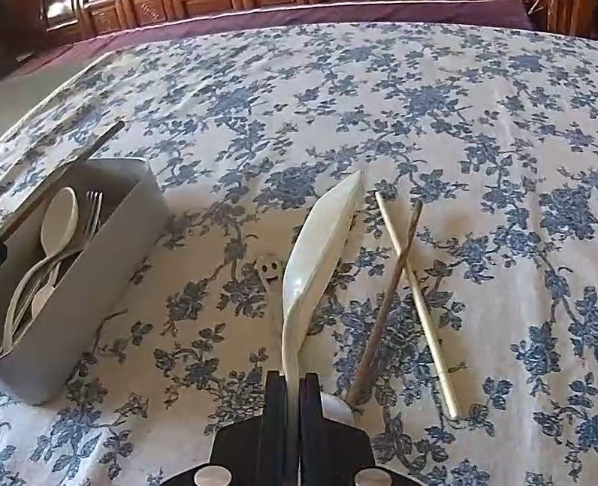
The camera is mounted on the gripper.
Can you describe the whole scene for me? A black gripper at the bottom of the view holds a pale spoon upright over a cloth printed with blue flowers. Two thin sticks lie crossed to the right, and a grey container with spoons and a fork stands on the left. Carved brown wood and a dark reddish strip can be seen at the far edge.
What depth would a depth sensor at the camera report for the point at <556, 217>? 316 millimetres
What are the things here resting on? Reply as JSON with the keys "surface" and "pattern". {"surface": "cloth-covered surface", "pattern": "blue flowers and leaves on a whitish background"}
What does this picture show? A gripper is holding a white spoon above a floral cloth, with two sticks and a grey container of utensils nearby.
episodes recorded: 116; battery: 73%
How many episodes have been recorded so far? 116 episodes
